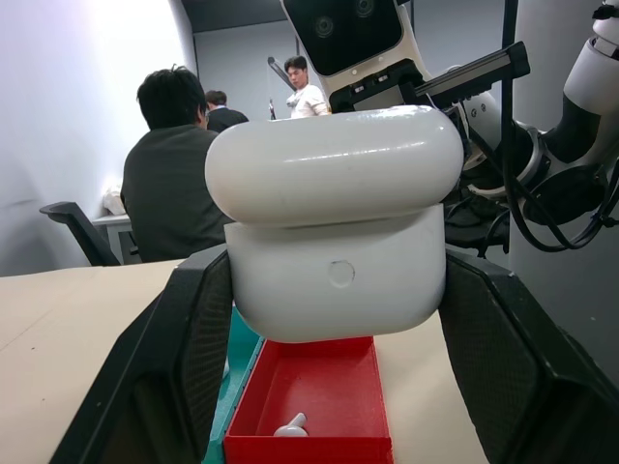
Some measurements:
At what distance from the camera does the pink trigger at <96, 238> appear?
I don't see a pink trigger.
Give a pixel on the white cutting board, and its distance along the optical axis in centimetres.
The camera can't see the white cutting board from here.
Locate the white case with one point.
<335, 230>
